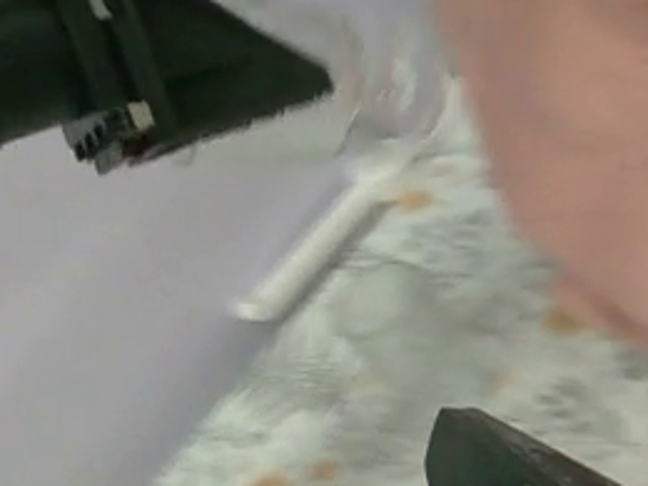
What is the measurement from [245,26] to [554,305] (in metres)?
0.449

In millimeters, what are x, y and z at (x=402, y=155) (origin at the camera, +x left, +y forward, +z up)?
(-65, 1004, 78)

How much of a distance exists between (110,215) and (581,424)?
40.4cm

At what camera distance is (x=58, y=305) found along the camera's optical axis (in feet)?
2.881

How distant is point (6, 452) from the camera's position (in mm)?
881

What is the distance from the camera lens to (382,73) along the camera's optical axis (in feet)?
1.666

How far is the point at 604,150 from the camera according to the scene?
2.244 ft

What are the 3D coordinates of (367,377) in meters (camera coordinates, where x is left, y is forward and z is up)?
(-0.030, 0.862, -0.106)

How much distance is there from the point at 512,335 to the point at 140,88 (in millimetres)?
482

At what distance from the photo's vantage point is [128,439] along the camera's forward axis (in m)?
0.951

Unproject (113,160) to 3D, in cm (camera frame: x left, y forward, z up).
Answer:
(8.0, 40.2, 3.1)

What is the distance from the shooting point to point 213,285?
968 mm

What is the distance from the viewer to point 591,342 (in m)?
0.769

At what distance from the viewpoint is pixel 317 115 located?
464mm

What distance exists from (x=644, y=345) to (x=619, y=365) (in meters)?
0.020

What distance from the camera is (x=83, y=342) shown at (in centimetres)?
90.1
